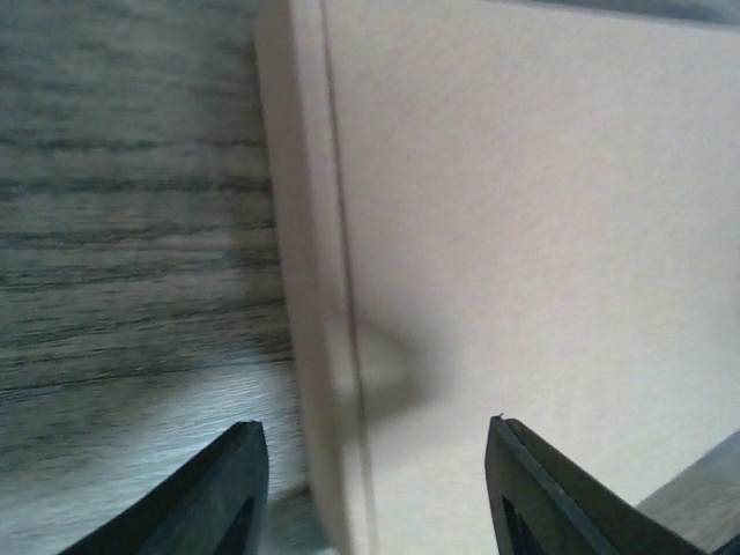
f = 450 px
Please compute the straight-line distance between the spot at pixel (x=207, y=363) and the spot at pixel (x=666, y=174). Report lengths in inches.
My estimate is 5.7 inches.

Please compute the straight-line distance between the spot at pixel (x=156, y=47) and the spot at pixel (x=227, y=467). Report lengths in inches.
My estimate is 3.4 inches.

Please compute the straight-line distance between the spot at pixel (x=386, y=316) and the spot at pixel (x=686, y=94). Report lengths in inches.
My estimate is 4.7 inches.

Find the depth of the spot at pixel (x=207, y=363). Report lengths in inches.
It's about 4.4 inches away.

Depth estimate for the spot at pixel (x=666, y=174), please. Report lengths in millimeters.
138 millimeters, roughly.

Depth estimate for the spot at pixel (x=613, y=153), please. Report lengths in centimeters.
It's 12.4 centimeters away.

